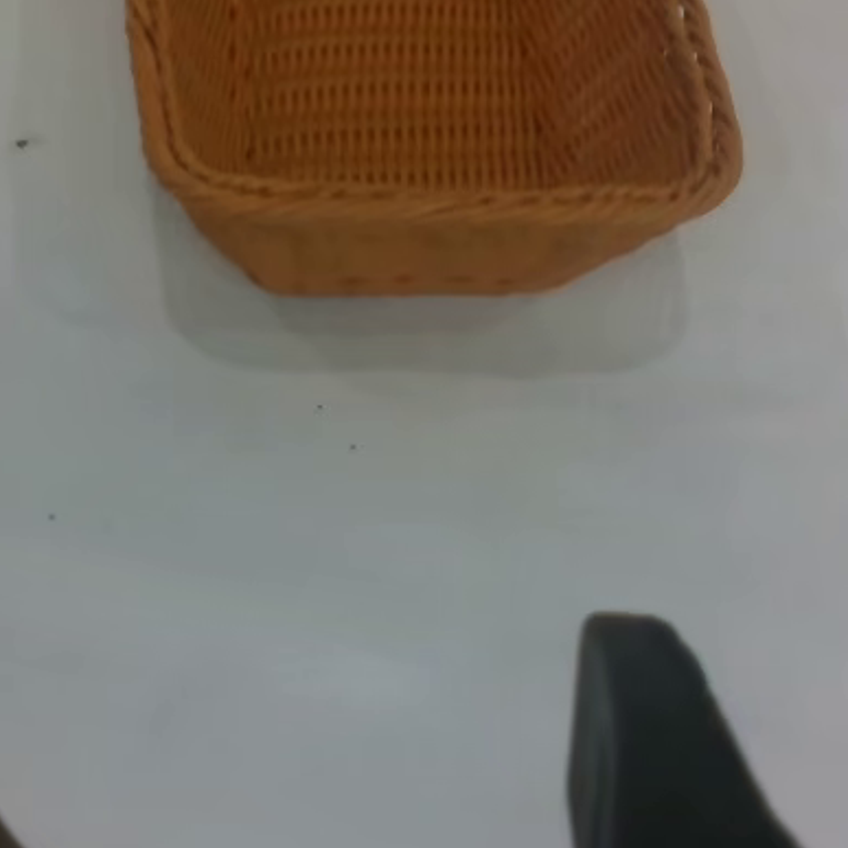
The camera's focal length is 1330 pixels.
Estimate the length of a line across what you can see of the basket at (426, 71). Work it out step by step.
Physical span ≈ 19.2 cm
Opposite edges: (134, 69), (719, 69)
Span in pixels = 719 - 134 = 585 px
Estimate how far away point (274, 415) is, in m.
0.484
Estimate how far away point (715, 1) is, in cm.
60.2
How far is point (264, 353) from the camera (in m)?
0.498
